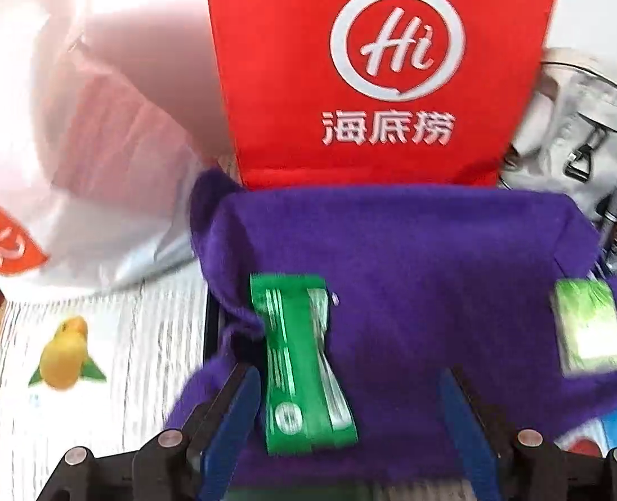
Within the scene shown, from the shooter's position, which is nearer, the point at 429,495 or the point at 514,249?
the point at 429,495

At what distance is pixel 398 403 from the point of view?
0.198m

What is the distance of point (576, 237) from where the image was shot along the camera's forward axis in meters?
0.248

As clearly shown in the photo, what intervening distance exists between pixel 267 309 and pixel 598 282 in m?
0.265

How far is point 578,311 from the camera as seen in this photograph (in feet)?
0.659

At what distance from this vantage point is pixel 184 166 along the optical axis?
0.813 ft

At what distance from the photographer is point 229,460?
0.078 metres

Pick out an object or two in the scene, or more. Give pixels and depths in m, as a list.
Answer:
- purple towel [429,256]: 0.269 m

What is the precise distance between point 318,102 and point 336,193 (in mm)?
78

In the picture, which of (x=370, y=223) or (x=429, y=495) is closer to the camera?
(x=429, y=495)

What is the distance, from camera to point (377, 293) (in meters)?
0.250

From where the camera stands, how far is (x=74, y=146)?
15.0 cm

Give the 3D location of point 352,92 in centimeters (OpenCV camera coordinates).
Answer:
(2.6, -10.6, 21.2)

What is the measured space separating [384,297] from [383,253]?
0.040m

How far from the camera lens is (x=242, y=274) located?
24.9 cm

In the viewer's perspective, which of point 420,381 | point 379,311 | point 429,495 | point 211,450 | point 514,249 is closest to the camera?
point 211,450

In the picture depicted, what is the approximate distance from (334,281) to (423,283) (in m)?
0.069

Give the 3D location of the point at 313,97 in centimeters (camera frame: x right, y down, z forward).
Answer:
(0.1, -10.2, 21.5)
